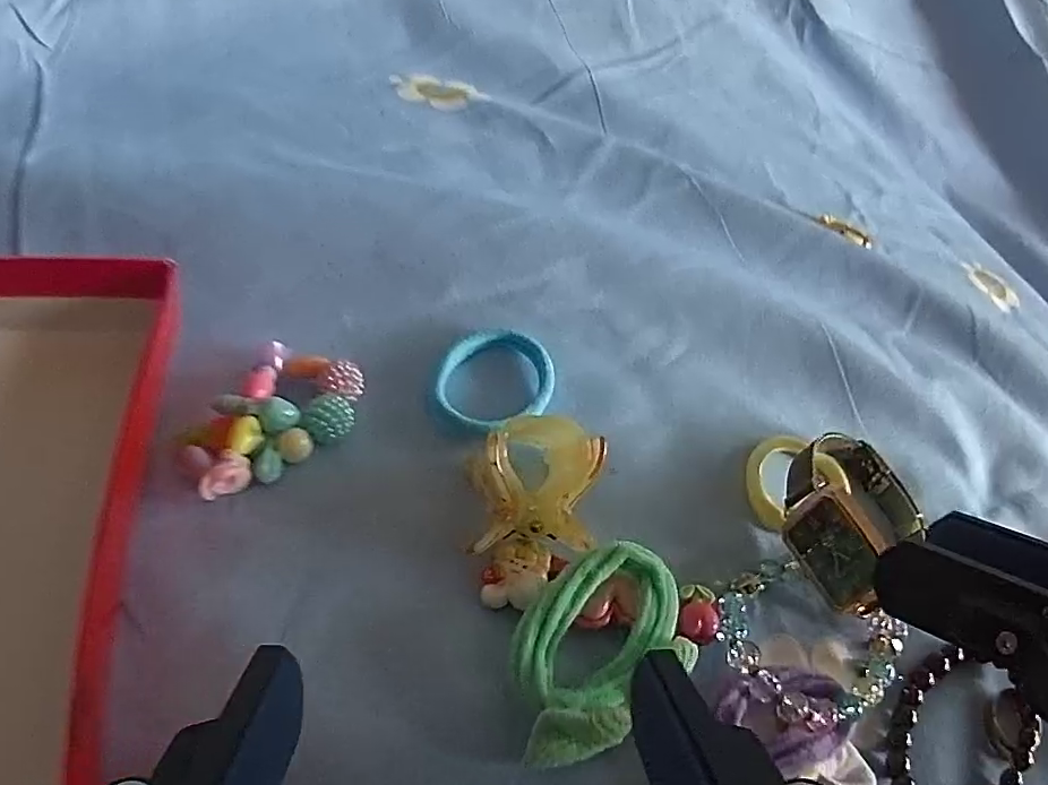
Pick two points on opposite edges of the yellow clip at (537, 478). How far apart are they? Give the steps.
Actual span ≈ 3.1 cm
Opposite edges: (537, 415), (537, 548)
Span in pixels = 548 - 415 = 133 px
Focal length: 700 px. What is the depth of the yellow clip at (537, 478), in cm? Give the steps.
Depth = focal length × actual span / span in pixels = 700 × 3.1 / 133 = 16.3 cm
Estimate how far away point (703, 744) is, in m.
0.09
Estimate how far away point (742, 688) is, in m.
0.15
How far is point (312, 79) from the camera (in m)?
0.29
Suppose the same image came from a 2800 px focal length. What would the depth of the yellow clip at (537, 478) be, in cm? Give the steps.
Depth = focal length × actual span / span in pixels = 2800 × 3.1 / 133 = 65.3 cm
